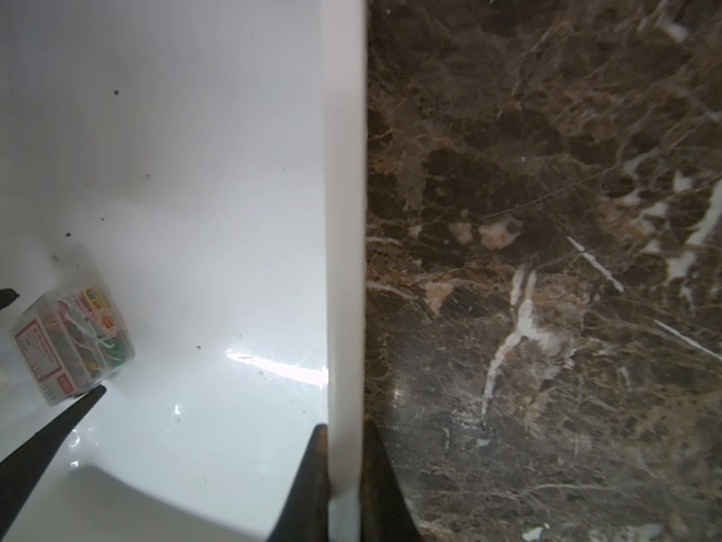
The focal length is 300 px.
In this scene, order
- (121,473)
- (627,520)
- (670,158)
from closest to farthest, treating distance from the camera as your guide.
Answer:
1. (670,158)
2. (627,520)
3. (121,473)

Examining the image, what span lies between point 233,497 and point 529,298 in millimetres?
192

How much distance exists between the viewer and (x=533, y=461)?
0.154 metres

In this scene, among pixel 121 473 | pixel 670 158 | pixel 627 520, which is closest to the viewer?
pixel 670 158

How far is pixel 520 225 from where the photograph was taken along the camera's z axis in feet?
0.435

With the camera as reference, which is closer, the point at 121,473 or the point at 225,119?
the point at 225,119

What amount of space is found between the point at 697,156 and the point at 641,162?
0.017 m

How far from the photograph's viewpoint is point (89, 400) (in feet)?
0.500

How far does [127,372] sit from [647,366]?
0.851ft

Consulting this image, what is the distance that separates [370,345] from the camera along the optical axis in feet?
0.510

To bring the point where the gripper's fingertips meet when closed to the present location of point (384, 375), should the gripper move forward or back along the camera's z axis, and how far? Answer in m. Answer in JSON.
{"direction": "forward", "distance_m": 0.063}

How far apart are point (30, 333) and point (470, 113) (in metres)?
0.241

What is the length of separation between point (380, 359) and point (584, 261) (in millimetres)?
98

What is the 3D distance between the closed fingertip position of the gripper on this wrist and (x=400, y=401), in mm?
70

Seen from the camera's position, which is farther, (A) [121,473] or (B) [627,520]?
(A) [121,473]

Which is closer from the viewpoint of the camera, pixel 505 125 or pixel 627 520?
pixel 505 125

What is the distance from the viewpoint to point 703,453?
0.140m

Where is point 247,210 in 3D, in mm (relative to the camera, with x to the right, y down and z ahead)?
(-52, -25, 135)

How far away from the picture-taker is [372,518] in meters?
0.063

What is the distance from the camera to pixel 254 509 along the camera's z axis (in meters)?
0.176

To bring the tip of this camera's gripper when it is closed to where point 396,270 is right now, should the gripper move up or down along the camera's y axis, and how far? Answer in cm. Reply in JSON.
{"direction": "up", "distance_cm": 5.0}

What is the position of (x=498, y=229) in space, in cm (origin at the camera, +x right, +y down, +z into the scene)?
(5.9, -1.7, 13.4)

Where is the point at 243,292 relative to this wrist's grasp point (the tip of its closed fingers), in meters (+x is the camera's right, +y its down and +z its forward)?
(-0.052, -0.040, 0.049)

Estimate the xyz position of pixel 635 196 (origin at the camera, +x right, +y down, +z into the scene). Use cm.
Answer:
(10.6, -2.7, 12.3)

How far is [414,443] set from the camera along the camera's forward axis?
164 mm

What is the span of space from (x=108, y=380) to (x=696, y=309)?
0.292 meters

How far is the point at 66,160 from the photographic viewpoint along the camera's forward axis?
0.145 m
